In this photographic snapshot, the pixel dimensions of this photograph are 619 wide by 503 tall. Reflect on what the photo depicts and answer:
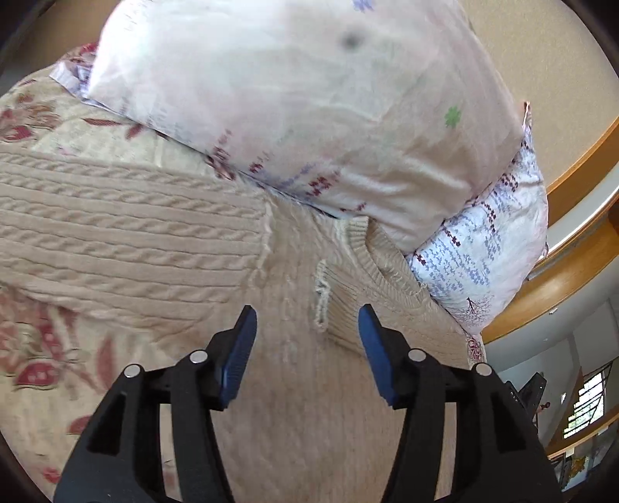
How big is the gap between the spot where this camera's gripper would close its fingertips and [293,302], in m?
0.061

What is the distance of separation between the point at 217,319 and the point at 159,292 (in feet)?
0.138

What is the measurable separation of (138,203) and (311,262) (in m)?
0.162

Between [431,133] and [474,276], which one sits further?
[474,276]

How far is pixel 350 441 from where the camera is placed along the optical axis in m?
0.147

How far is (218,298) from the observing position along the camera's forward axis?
0.502 ft

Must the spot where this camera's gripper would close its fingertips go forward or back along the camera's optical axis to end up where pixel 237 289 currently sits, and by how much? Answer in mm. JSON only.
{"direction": "forward", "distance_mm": 32}

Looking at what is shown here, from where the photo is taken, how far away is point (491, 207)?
0.309m

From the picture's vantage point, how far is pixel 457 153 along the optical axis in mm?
213

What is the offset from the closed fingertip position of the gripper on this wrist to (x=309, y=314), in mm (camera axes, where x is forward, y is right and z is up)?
(65, 2, -17)

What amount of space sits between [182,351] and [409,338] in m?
0.275

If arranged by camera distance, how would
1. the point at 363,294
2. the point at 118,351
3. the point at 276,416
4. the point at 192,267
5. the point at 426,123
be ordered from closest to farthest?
the point at 118,351
the point at 276,416
the point at 192,267
the point at 426,123
the point at 363,294

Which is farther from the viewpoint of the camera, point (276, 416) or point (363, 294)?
point (363, 294)

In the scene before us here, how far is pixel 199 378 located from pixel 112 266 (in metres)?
0.104

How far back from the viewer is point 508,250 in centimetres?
35.0

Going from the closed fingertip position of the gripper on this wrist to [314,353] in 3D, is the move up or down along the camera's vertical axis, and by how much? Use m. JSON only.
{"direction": "down", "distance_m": 0.045}

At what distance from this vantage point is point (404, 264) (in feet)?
1.139

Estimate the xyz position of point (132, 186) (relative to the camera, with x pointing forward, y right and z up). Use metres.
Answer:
(0.143, -0.137, 0.052)

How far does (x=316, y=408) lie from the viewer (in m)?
0.151

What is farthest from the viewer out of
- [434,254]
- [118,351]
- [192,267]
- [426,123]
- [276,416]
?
[434,254]

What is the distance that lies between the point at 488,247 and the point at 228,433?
45.8cm

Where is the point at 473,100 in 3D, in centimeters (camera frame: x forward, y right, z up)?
(16.4, 17.3, 15.8)

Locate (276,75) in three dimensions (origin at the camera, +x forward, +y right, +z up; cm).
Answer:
(14.0, -2.4, 13.1)

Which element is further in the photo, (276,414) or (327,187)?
(327,187)

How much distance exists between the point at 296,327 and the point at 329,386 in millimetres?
56

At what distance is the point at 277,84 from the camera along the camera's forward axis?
5.70 inches

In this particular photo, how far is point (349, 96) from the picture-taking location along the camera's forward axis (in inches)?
6.12
